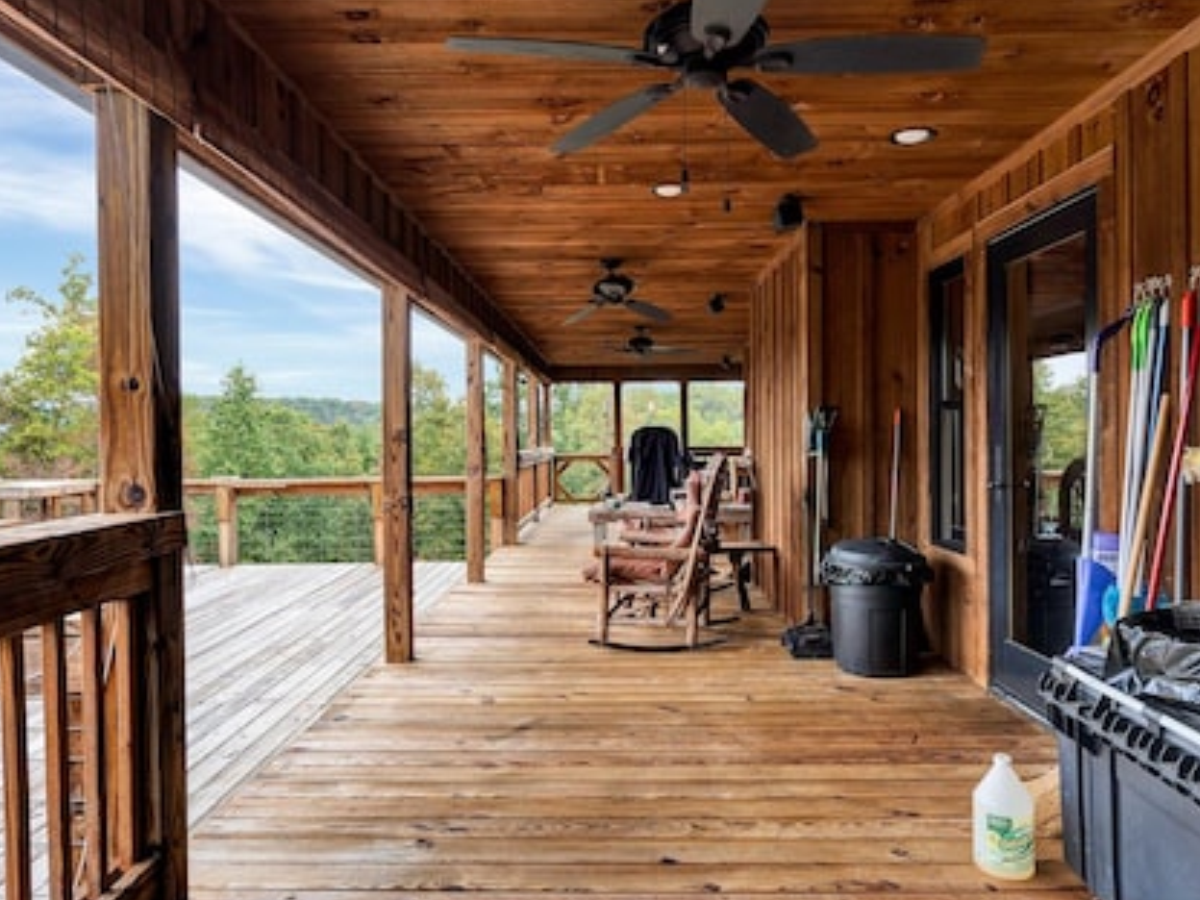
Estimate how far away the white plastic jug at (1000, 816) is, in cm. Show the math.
Endpoints: (1004, 752), (1004, 880)
Real span ≈ 34.3 cm
Span in pixels = 880 - 752 = 128 px
Focal length ≈ 820 px
Depth = focal length × real span / span in pixels = 820 × 34.3 / 128 = 219.7 cm
